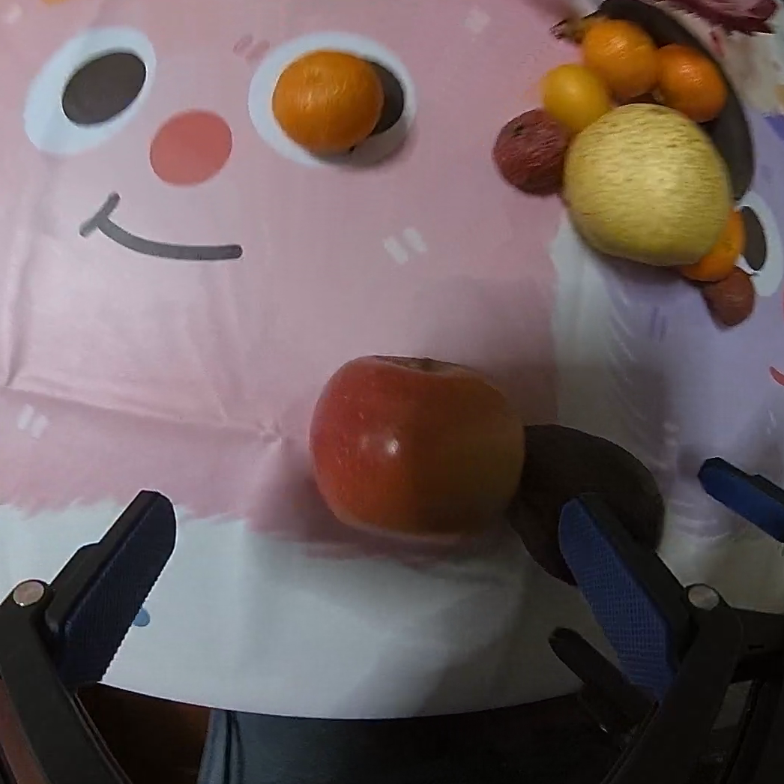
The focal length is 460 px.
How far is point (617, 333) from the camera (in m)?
0.190
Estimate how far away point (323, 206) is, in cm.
17.0
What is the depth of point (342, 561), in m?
0.180
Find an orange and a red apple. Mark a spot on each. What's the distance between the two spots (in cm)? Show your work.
Orange: at (328, 97), depth ≈ 13.7 cm
Red apple: at (416, 445), depth ≈ 11.8 cm
Offset in the image plane ≈ 11.5 cm
Depth offset = 13.7 - 11.8 = 1.9 cm
Distance = √(offset in the image plane² + depth offset²) = √(11.5² + 1.9²) = 11.7 cm
